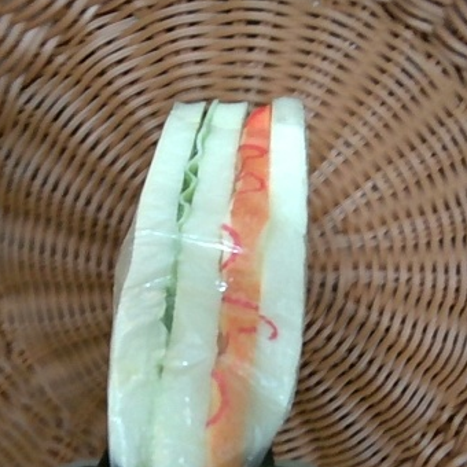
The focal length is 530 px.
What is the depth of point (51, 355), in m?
0.229
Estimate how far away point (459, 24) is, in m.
0.182
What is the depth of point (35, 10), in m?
0.187
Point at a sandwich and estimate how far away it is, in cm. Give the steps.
Position in the image: (208, 357)
Opposite edges: (111, 337), (301, 349)
Size in the image = sqrt((301 - 111)^2 + (349 - 337)^2) = 190 px
Actual size: about 4.8 cm
Distance = focal length * actual size / size in the image = 530 * 4.8 / 190 = 13.4 cm
